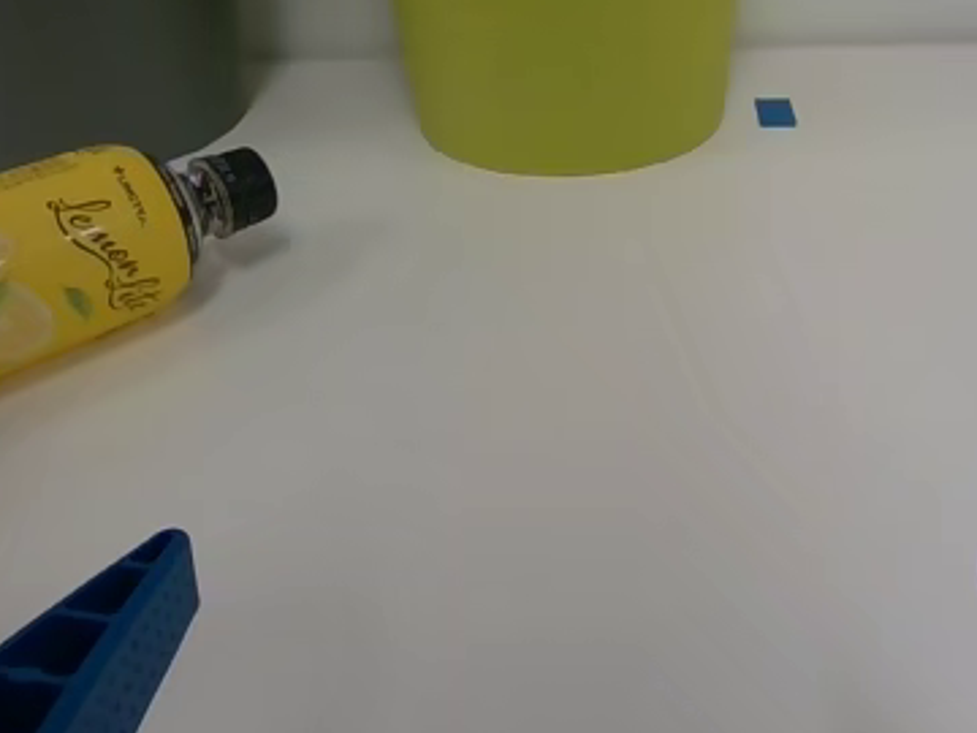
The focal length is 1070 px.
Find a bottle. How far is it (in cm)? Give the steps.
Location: (23, 267)
Endpoints: (55, 158), (122, 324)
Apparent size = √((122 - 55)² + (324 - 158)²) = 179 px
Actual size ≈ 6.1 cm
Distance from the camera = focal length × actual size / apparent size = 1070 × 6.1 / 179 = 36.5 cm
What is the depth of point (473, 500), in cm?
30.4
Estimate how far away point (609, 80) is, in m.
0.468
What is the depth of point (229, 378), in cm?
35.9
